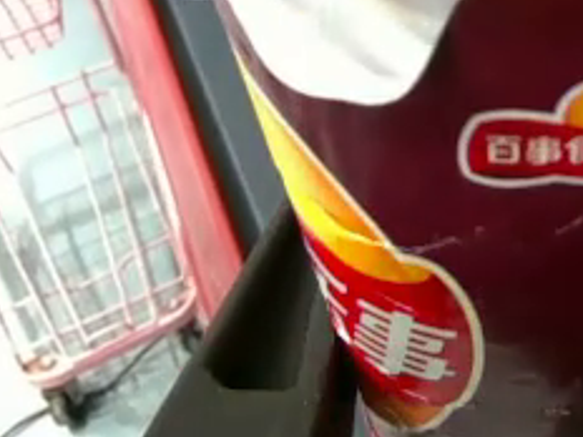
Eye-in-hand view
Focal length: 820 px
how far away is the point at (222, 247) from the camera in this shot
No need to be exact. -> approximately 317 millimetres
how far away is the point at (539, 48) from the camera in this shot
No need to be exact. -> approximately 53 millimetres
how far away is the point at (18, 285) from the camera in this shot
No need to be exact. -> approximately 1431 millimetres
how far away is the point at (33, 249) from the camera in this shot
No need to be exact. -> approximately 1463 millimetres
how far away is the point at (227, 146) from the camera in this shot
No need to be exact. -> approximately 350 millimetres
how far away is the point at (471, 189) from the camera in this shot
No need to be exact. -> approximately 65 millimetres
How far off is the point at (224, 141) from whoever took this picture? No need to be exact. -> approximately 353 millimetres
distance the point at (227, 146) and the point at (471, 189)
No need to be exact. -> approximately 289 millimetres
